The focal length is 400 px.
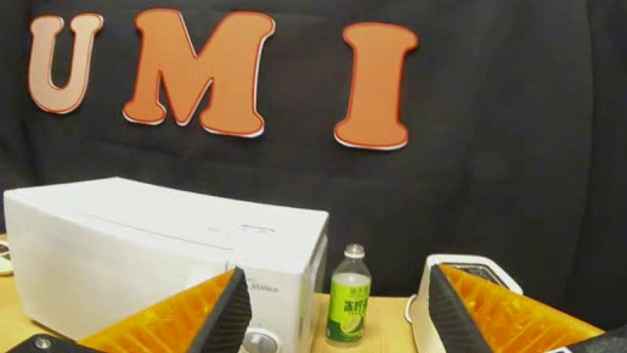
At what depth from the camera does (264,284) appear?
14.27 inches

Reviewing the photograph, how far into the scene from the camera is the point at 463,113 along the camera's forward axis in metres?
0.75

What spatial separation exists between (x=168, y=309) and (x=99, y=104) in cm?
86.6

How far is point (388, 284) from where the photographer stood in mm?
801

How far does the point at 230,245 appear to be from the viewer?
397 millimetres

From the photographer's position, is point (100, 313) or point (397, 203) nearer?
point (100, 313)

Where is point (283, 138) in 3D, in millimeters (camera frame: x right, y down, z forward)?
(-61, -87, 782)

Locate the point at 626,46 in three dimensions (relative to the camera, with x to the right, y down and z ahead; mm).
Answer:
(707, -285, 610)

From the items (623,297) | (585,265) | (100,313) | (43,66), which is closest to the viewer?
(100,313)

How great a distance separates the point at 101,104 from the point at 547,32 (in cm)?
107.1

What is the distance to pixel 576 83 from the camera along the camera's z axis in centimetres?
70.5

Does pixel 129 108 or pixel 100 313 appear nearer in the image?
pixel 100 313

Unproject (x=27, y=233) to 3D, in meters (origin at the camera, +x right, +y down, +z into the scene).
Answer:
(-0.372, 0.108, 0.403)

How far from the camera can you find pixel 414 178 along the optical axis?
0.77 metres

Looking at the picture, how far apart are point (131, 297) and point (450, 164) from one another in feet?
2.09

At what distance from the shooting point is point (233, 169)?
80.0 centimetres

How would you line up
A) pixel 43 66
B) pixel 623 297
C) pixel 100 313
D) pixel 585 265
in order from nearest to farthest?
1. pixel 100 313
2. pixel 623 297
3. pixel 585 265
4. pixel 43 66

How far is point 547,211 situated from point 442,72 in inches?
16.69

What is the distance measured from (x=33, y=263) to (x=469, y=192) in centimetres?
78.8

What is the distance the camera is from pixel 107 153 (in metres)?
0.83

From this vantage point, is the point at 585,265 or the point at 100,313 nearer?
the point at 100,313

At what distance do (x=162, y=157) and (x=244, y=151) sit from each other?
0.20 metres

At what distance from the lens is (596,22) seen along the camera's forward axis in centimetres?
67.7
